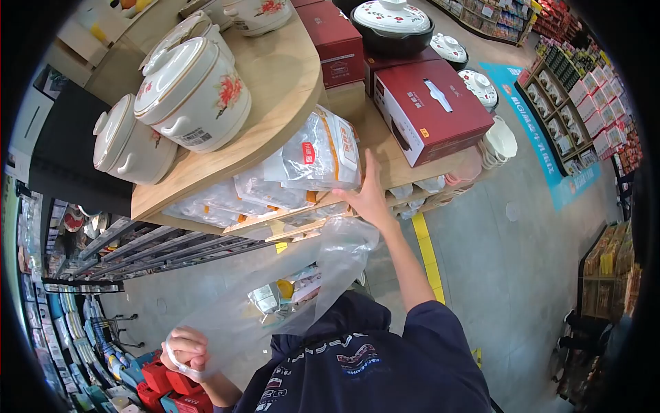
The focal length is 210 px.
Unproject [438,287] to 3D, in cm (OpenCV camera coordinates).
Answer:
(88.6, 57.4, 144.5)

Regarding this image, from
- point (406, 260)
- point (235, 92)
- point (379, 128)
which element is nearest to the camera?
point (235, 92)

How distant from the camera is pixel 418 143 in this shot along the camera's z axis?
40.1 cm

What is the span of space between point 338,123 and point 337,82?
0.105 m

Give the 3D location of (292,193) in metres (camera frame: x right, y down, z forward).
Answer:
(-0.073, -0.045, 0.443)

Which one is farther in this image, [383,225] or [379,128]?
[379,128]

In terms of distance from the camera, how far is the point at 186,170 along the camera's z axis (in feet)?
0.794

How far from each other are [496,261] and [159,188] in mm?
2170

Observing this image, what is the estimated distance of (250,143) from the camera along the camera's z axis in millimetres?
230

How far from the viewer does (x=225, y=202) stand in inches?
14.78

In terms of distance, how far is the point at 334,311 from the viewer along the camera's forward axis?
20.65 inches

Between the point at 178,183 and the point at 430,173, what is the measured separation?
0.553m

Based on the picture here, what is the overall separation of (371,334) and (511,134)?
96.6 cm

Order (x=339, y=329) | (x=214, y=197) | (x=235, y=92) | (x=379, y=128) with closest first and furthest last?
(x=235, y=92), (x=214, y=197), (x=339, y=329), (x=379, y=128)

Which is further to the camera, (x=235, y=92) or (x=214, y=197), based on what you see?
(x=214, y=197)

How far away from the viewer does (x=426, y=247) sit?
1499mm

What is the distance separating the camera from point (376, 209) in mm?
418

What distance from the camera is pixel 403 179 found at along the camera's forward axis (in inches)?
20.07

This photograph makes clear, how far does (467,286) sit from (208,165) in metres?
1.929

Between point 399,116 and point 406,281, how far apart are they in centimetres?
36.9

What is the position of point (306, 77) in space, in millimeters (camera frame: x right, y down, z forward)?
(-27, -180, 235)

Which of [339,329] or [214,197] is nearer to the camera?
[214,197]

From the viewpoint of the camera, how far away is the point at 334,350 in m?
0.370
